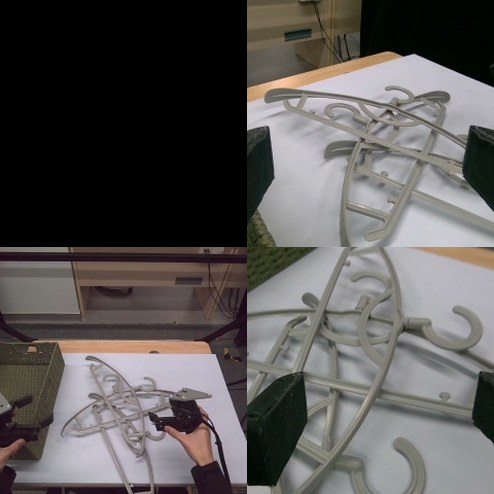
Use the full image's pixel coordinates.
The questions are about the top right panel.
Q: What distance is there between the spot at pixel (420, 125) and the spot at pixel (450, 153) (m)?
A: around 0.081 metres
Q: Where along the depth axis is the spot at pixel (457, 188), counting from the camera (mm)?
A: around 333 millimetres
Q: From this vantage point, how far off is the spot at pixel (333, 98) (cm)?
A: around 43.8 centimetres
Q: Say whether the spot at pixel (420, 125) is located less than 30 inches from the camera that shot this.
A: yes
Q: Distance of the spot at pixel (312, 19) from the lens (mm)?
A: around 1522 millimetres
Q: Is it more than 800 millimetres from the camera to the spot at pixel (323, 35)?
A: yes
